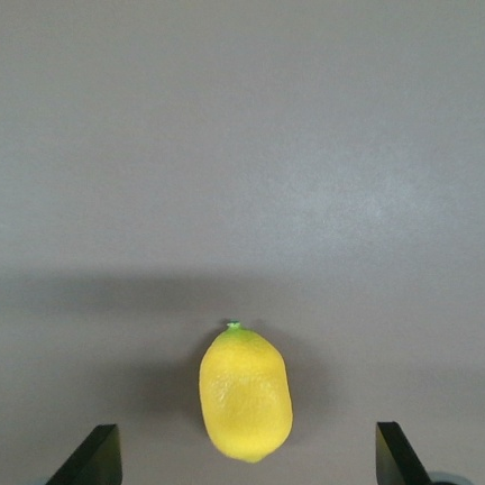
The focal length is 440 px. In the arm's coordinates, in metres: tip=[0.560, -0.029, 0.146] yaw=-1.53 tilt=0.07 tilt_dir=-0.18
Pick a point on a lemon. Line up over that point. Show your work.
Lemon: pixel (245, 393)
Where the gripper would land: (256, 362)
Gap right in the picture: about -0.007 m
Gap up in the picture: about -0.016 m
Picture right, in the arm's axes = (cos(yaw), sin(yaw)) = (cos(-1.53), sin(-1.53)) = (0.041, -0.999)
Picture up, in the arm's axes = (-sin(yaw), cos(yaw)) = (0.999, 0.041)
Move = gap right * picture right + gap up * picture up = -0.007 * (0.041, -0.999) + (-0.016) * (0.999, 0.041) = (-0.016, 0.006) m
Target = tip + move = (0.560, -0.029) + (-0.016, 0.006) = (0.544, -0.023) m
Length of the move = sqrt((-0.016)^2 + 0.006^2) = 0.017 m
Lined up to begin with (within 0.02 m)? 0.017 < 0.02, so yes
